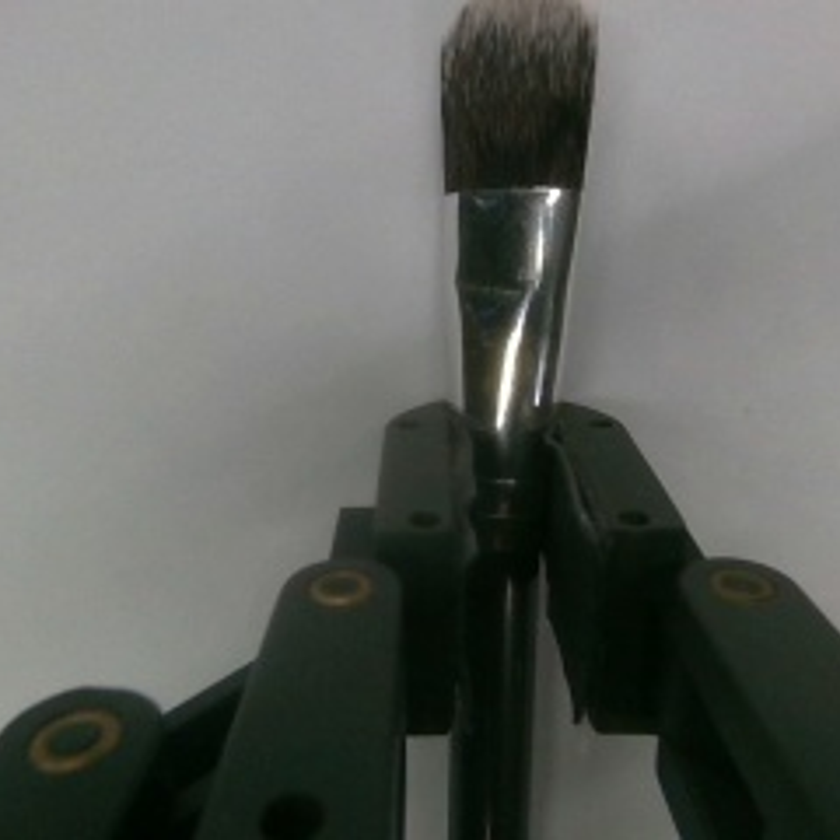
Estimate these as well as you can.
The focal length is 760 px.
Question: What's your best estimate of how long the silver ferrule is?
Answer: 3.1 centimeters

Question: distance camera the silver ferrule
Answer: 8.0 centimeters

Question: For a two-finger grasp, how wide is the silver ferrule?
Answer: 1.1 centimeters

